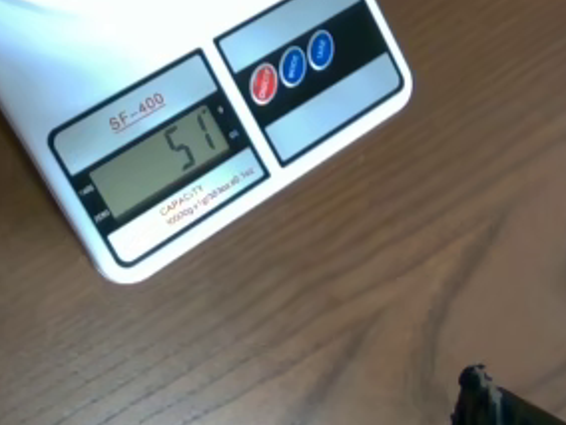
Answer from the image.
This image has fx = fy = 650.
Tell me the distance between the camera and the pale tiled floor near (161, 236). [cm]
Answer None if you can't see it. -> None
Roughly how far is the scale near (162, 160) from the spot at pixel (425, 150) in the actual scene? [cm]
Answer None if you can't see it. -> 12.6
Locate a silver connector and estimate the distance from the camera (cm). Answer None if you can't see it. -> None
